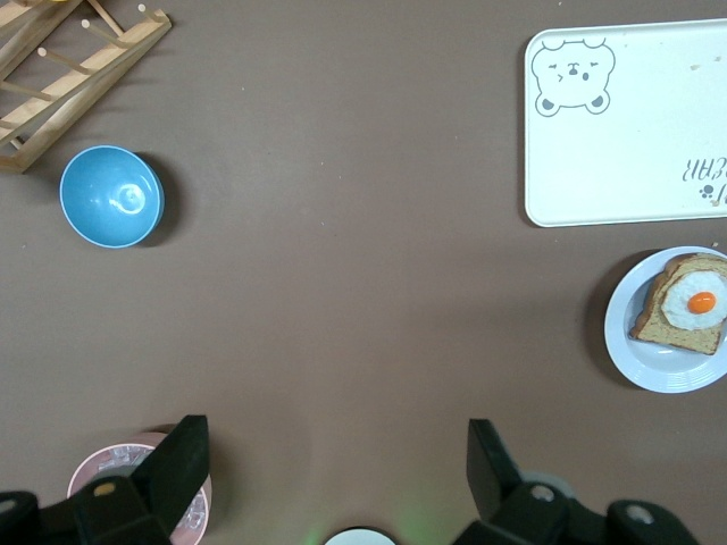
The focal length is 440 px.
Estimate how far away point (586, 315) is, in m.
0.665
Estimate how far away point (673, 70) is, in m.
0.606
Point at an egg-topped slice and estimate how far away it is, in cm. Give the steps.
Pixel: (695, 303)
Opposite edges: (694, 271), (694, 329)
Size in the image = 329 - 271 = 58 px
True size ≈ 8.1 cm
Depth = focal length · true size / size in the image = 440 · 8.1 / 58 = 61.4 cm
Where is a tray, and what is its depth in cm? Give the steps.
Pixel: (627, 101)
Opposite edges: (625, 26), (625, 221)
Size in the image = 221 - 26 = 195 px
True size ≈ 26.7 cm
Depth = focal length · true size / size in the image = 440 · 26.7 / 195 = 60.2 cm
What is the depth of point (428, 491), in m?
0.710
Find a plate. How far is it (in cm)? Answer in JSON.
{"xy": [660, 368], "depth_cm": 65.3}
